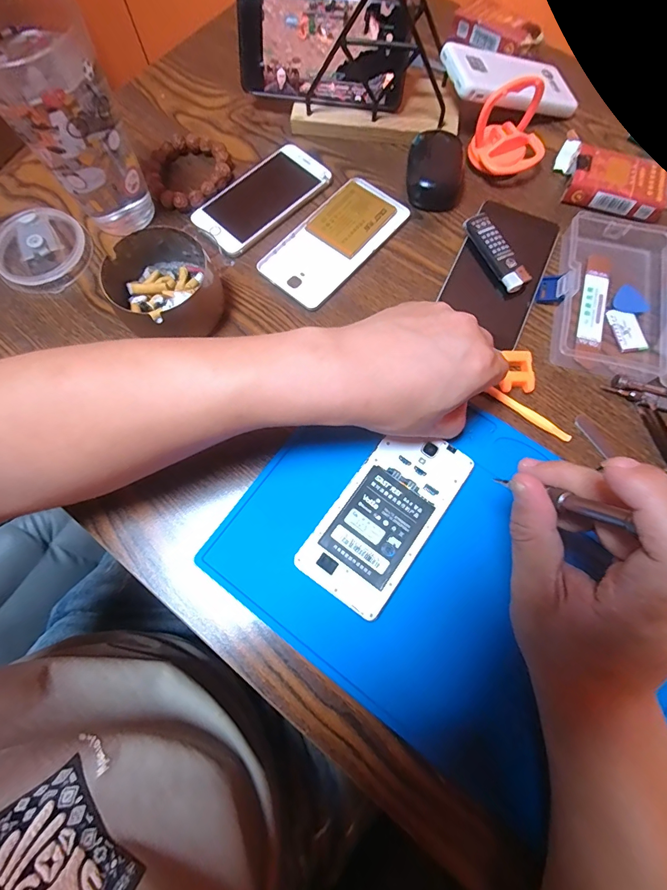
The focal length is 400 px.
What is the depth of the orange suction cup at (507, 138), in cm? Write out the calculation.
Opposite edges: (507, 82), (507, 177)
True size across the line of sight ≈ 8.8 cm
Size in pixels = 177 - 82 = 95 px
Distance = focal length × true size / size in pixels = 400 × 8.8 / 95 = 37.1 cm
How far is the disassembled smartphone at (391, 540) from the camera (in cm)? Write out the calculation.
Opposite edges: (443, 441), (338, 599)
True size across the line of sight ≈ 14.1 cm
Size in pixels = √((443 - 338)² + (599 - 441)²) = 190 px
Distance = focal length × true size / size in pixels = 400 × 14.1 / 190 = 29.7 cm
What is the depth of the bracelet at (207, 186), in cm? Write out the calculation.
Opposite edges: (152, 196), (224, 145)
True size across the line of sight ≈ 8.7 cm
Size in pixels = √((224 - 152)² + (196 - 145)²) = 88 px
Distance = focal length × true size / size in pixels = 400 × 8.7 / 88 = 39.5 cm
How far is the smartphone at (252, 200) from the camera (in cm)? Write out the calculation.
Opposite edges: (211, 240), (317, 160)
True size across the line of sight ≈ 12.9 cm
Size in pixels = √((317 - 211)² + (240 - 160)²) = 133 px
Distance = focal length × true size / size in pixels = 400 × 12.9 / 133 = 38.8 cm
